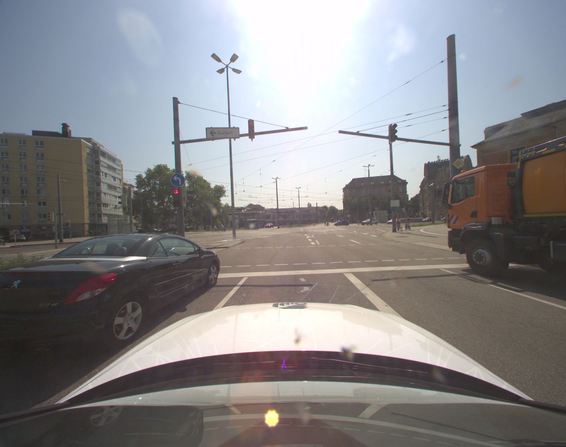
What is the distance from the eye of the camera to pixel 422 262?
304 inches

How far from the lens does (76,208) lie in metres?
49.2

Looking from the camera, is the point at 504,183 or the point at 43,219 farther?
the point at 43,219

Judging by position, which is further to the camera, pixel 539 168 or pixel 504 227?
pixel 504 227

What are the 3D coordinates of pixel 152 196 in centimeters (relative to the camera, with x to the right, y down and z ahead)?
(-3691, -683, 5818)

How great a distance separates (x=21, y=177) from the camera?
46.6 meters

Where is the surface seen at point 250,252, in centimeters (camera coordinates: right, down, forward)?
(-198, 161, 1139)

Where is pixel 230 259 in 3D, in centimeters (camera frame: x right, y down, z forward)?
(-243, 160, 913)

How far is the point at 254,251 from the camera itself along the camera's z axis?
12.1 meters

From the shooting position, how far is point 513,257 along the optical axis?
16.9 feet

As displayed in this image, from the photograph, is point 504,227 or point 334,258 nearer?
point 504,227

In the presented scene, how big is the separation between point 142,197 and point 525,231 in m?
70.4

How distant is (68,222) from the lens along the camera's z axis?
4872 centimetres

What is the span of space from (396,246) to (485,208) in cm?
744

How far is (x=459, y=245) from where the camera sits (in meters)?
6.93

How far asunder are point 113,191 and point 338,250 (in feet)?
238

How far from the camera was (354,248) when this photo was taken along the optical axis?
12.6 m

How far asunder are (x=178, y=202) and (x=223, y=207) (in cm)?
1900

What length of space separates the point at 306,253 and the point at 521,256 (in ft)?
24.0

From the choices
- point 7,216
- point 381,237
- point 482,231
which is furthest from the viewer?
point 7,216

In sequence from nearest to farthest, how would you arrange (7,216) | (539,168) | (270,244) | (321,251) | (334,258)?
1. (539,168)
2. (334,258)
3. (321,251)
4. (270,244)
5. (7,216)

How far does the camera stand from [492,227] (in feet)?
18.0

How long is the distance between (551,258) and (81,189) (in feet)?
231
